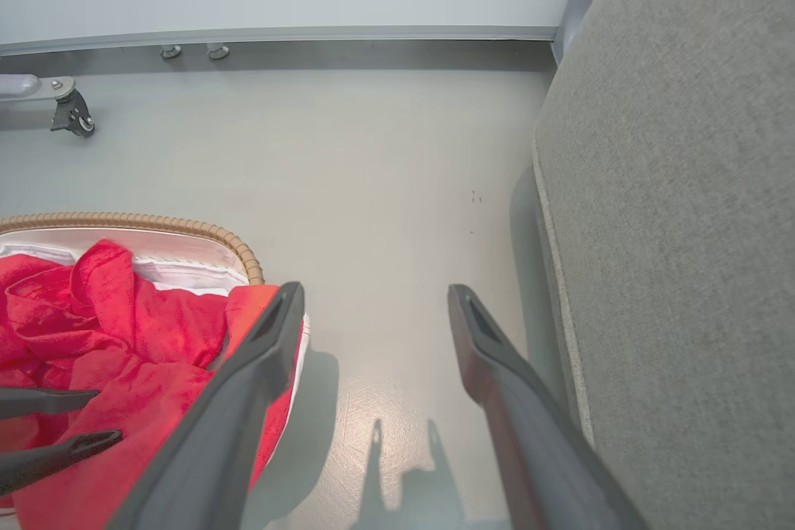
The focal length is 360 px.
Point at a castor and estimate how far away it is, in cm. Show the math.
Position in the image: (71, 118)
Edge pixels: (72, 132), (80, 93)
Apparent span = √((80 - 72)² + (132 - 93)²) = 40 px
Real span ≈ 6.1 cm
Depth = focal length · real span / apparent span = 360 · 6.1 / 40 = 54.9 cm
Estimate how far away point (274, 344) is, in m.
0.085
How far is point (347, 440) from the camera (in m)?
0.340
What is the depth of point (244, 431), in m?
0.068
